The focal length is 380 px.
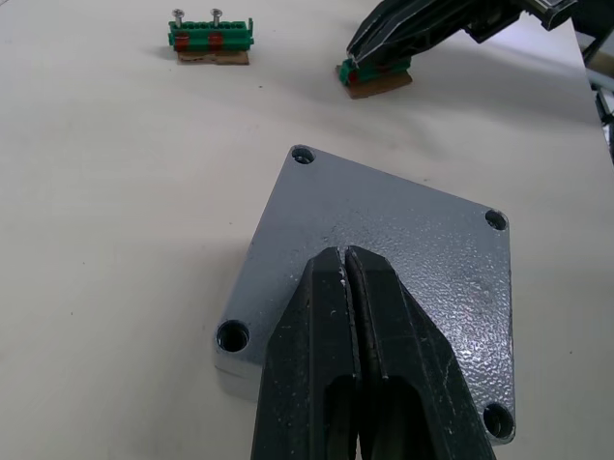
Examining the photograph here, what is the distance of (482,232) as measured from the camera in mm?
122

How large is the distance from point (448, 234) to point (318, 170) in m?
0.05

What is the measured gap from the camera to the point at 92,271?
14.3 centimetres

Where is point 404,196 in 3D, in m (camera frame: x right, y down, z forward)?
(0.032, -0.011, 0.125)

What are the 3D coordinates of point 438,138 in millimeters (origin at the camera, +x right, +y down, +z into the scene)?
(79, -55, 227)

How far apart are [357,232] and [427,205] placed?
0.03 metres

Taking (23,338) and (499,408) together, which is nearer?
(499,408)

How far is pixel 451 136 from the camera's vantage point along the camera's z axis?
0.23 m

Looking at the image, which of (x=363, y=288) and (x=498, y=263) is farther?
(x=498, y=263)

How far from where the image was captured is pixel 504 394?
9.5 centimetres

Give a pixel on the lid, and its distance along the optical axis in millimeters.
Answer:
[408,231], 117 millimeters

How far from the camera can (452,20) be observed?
202 millimetres

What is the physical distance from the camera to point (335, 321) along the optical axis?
0.07 metres

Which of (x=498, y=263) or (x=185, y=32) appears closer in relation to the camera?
(x=498, y=263)

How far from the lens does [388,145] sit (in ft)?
0.71

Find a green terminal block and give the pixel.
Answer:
[373,76]

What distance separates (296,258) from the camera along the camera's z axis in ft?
0.34

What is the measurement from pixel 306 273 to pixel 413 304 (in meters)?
0.03

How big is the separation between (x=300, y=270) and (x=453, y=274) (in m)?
0.05
